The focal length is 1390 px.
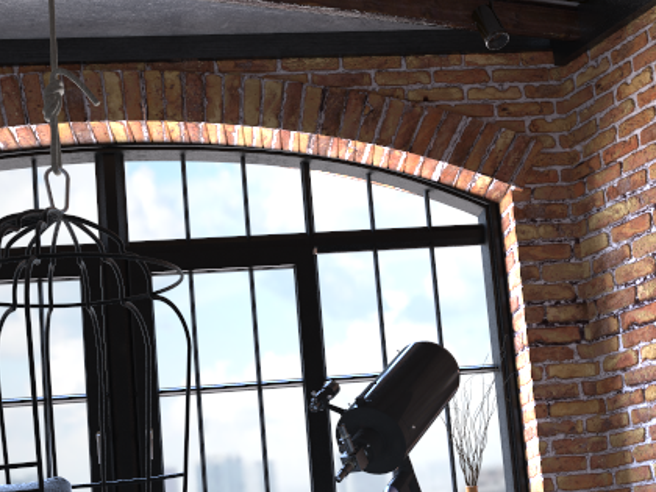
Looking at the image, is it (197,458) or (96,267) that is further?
(197,458)

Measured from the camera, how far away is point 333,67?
512 cm

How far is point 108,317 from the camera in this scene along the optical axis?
16.7ft

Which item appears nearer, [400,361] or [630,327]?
[400,361]

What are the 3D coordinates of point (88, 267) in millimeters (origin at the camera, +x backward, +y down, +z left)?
(-5122, 83, 864)

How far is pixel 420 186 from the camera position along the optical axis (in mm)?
5307

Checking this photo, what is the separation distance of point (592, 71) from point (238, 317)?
127 ft

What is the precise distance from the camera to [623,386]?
4.77m

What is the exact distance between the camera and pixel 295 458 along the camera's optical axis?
42.3 metres

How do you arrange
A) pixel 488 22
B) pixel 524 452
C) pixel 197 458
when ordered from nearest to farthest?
pixel 488 22, pixel 524 452, pixel 197 458

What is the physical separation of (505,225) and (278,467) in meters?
37.7

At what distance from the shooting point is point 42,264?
5109 millimetres

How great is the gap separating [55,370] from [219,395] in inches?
194

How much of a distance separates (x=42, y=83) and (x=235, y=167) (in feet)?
130

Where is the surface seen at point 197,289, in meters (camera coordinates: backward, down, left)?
(-43.45, 1.37, 4.01)

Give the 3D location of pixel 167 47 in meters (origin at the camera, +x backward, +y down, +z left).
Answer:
(-5.04, -0.70, 0.56)

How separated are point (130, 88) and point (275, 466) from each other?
37965 mm

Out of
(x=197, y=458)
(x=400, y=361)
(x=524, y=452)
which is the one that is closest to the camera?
(x=400, y=361)

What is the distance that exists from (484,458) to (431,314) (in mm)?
4785

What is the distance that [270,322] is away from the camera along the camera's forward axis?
142ft

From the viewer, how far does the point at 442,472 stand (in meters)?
42.0

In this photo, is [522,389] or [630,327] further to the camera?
[522,389]

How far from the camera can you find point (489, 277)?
17.2 ft
